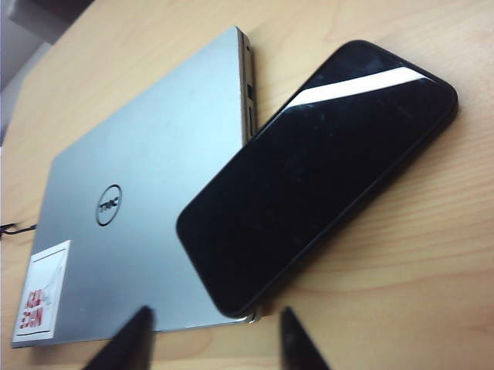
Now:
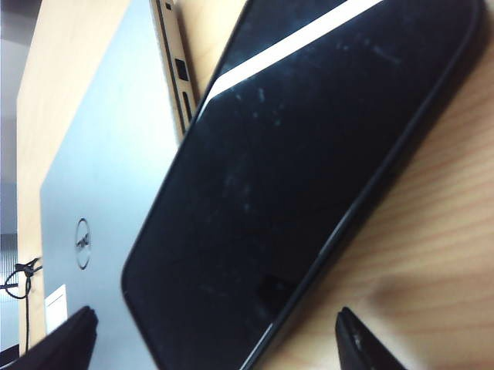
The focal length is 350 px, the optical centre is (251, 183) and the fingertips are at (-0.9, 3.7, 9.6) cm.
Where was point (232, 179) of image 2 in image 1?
[291, 163]
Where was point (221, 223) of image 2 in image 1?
[276, 188]
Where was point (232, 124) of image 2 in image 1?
[298, 131]
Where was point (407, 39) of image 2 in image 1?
[417, 106]
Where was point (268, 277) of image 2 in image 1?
[306, 221]
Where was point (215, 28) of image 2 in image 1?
[282, 73]
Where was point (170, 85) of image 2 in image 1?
[242, 99]
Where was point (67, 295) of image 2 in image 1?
[70, 250]
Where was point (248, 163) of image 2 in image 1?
[306, 154]
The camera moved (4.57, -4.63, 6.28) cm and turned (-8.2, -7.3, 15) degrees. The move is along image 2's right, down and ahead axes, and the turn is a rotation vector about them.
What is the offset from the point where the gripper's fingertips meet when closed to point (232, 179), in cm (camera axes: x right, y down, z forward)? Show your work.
In image 1: (291, 163)
Lens distortion: small
Corrected for the turn = (291, 163) rotated by (8.2, 7.3, -15) degrees = (324, 95)
Disparity in x = 324 - 232 = 92 px
Pixels from centre = 324 - 251 = 73 px
Depth = (focal length × move right - pixels from centre × move ahead) / disparity = (350 × 4.57 - 73 × 6.28) / 92 = (1599.5 - 458.44) / 92 = 1141.06 / 92 = 12.4 cm
Right of the camera = (x - centre x) × depth / focal length = (232 - 251) × 12.4 / 350 = -0.7 cm
Down from the camera = (y - centre y) × depth / focal length = (179 - 183) × 12.4 / 350 = -0.1 cm
From the fingertips = (right, down, depth) - fingertips = (-0.7, -0.1, 12.4) - (-0.9, 3.7, 9.6) = (0.2, -3.8, 2.8) cm
Between the fingers? no
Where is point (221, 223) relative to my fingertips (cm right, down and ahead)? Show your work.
In image 1: (276, 188)
Lens distortion: small
Corrected for the turn = (276, 188) rotated by (8.2, 7.3, -15) degrees = (315, 125)
Disparity in y = 125 - 223 = -98 px
Pixels from centre = 125 - 183 = -58 px
Depth = (focal length × move down - pixels from centre × move ahead) / disparity = (350 × (-4.63) - (-58) × 6.28) / (-98) = (-1620.5 - (-364.24)) / (-98) = -1256.26 / (-98) = 12.8 cm
Right of the camera = (x - centre x) × depth / focal length = (221 - 251) × 12.8 / 350 = -1.1 cm
Down from the camera = (y - centre y) × depth / focal length = (223 - 183) × 12.8 / 350 = 1.5 cm
From the fingertips = (right, down, depth) - fingertips = (-1.1, 1.5, 12.8) - (-0.9, 3.7, 9.6) = (-0.2, -2.2, 3.2) cm
Between the fingers? no
